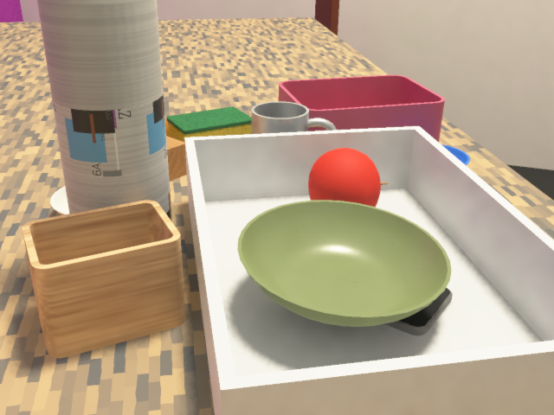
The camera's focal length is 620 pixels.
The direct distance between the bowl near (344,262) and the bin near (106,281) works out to 8 inches.
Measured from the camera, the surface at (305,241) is 22 inches away.
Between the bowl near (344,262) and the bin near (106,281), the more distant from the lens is the bowl.
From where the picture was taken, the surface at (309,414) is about 13 inches away.
